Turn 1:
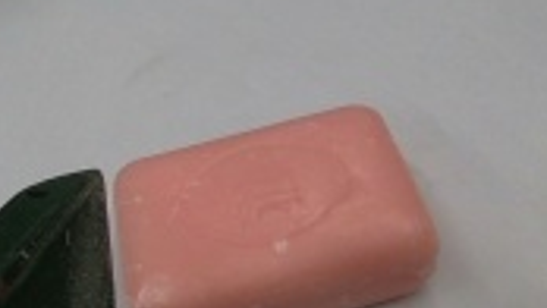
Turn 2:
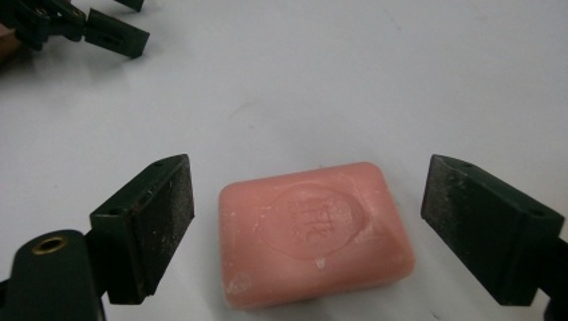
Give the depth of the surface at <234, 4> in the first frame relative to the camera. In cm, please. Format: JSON {"value_cm": 27.8}
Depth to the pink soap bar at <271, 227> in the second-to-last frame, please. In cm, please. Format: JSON {"value_cm": 16.6}
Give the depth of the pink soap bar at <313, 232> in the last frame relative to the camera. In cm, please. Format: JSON {"value_cm": 11.8}
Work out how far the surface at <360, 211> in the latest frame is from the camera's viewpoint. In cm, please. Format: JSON {"value_cm": 12.1}
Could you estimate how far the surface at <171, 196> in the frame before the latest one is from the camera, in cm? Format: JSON {"value_cm": 17.6}
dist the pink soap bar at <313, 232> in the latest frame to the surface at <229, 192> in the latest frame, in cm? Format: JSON {"value_cm": 4.0}
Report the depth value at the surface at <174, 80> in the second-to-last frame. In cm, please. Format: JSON {"value_cm": 25.2}
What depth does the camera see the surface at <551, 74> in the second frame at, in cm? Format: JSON {"value_cm": 20.1}
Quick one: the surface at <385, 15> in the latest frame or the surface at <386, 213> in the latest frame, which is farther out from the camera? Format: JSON {"value": "surface at <385, 15> in the latest frame"}
